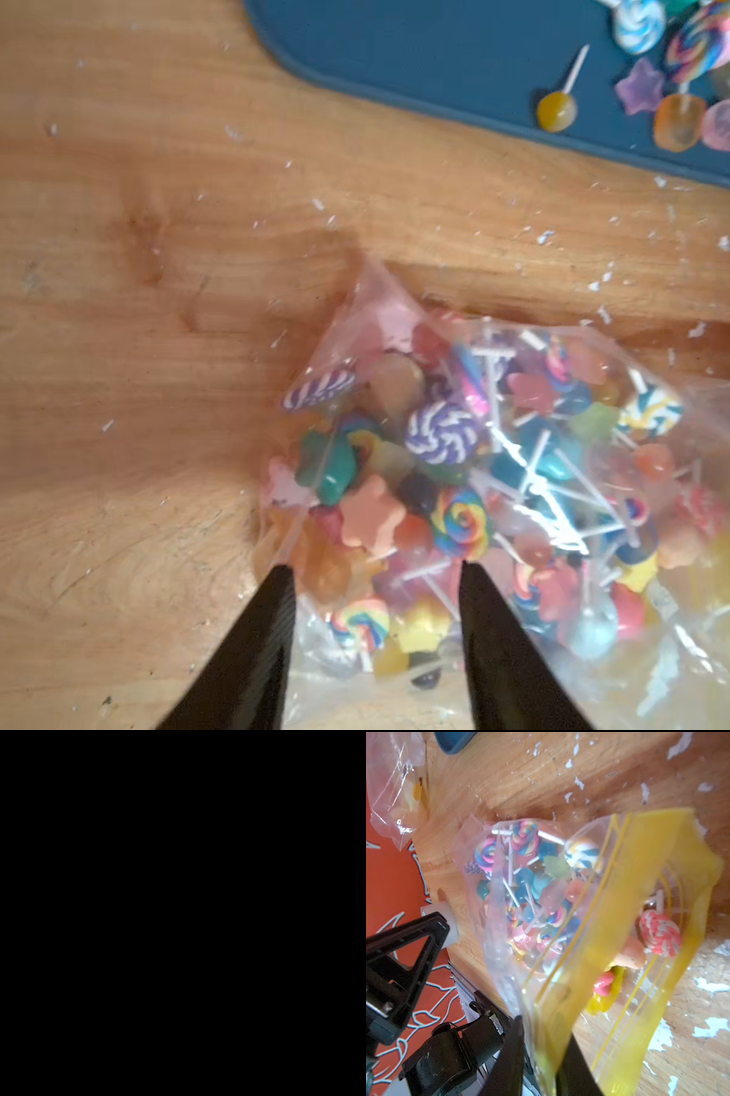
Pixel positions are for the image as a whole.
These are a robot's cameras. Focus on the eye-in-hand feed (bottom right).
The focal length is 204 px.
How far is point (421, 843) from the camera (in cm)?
45.4
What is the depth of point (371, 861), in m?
0.51
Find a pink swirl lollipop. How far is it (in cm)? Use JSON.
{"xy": [659, 932], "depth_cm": 10.1}
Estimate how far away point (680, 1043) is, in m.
0.13
